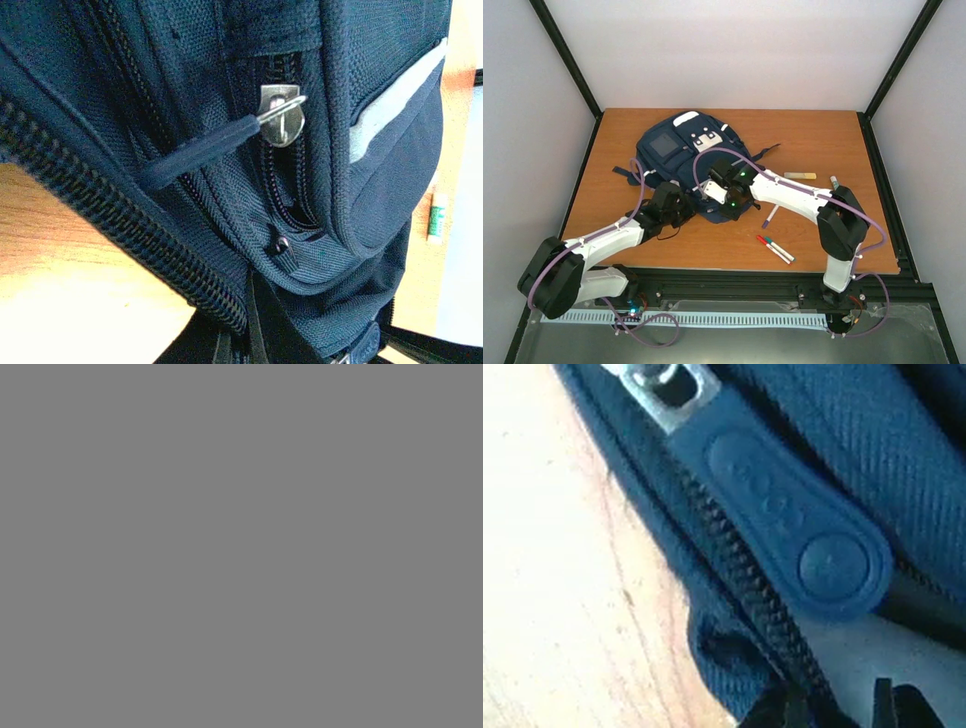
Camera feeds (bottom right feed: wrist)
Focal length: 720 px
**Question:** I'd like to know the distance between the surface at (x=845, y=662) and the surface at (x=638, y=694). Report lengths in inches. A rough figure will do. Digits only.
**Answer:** 4

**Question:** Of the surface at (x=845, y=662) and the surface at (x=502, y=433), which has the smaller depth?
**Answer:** surface at (x=845, y=662)

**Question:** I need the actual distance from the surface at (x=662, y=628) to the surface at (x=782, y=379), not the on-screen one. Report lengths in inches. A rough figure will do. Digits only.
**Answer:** 4

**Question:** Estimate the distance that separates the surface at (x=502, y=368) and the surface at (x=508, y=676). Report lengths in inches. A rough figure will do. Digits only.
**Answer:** 3

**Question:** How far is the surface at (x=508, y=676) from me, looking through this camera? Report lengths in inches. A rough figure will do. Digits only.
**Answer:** 8

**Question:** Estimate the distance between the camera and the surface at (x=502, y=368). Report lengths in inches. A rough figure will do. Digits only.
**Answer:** 7

